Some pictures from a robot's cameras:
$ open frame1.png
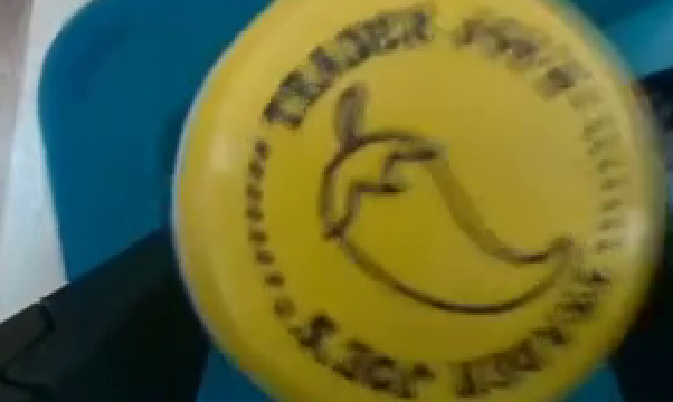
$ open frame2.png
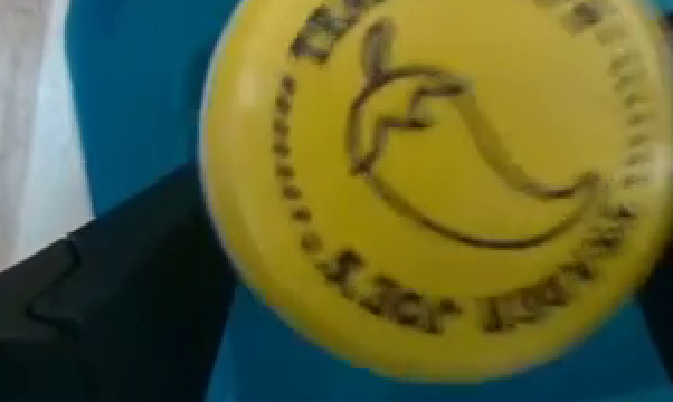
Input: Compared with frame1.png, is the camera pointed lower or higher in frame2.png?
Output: lower
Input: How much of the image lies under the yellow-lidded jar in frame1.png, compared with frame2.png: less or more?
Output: less
